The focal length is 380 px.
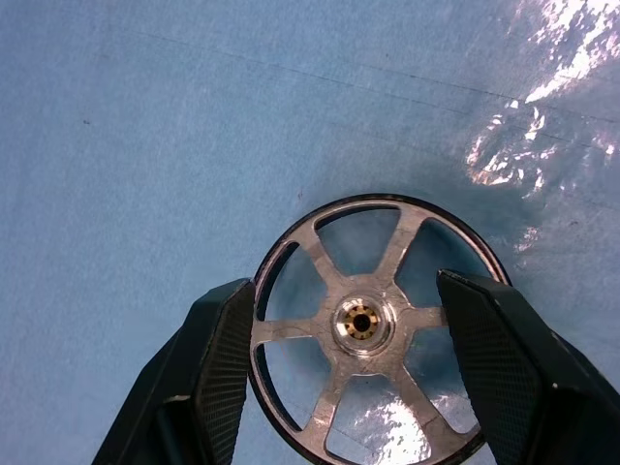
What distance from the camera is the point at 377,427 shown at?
13.1cm

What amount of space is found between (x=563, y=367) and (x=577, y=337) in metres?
0.070

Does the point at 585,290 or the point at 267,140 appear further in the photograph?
the point at 267,140

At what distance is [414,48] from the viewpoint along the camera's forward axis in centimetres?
13.4

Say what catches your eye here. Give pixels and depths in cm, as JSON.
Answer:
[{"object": "spoked rotor", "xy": [373, 325], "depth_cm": 10.6}]

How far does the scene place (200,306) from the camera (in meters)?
0.082

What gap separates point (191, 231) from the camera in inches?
6.81

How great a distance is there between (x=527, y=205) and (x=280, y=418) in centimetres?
10.2

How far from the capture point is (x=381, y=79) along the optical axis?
0.455ft

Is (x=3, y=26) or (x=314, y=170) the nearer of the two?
(x=314, y=170)

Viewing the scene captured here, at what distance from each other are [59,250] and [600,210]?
0.246 metres

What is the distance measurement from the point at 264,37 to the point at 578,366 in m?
0.152

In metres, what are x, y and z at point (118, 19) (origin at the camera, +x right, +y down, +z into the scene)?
(-0.094, -0.106, 0.185)

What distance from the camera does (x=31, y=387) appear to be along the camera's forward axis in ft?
0.740

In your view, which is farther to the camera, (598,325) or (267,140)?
(267,140)

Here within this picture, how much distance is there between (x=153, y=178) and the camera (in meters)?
0.180

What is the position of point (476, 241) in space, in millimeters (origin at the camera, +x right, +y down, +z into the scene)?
(51, 2, 116)

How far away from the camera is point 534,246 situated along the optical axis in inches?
4.79
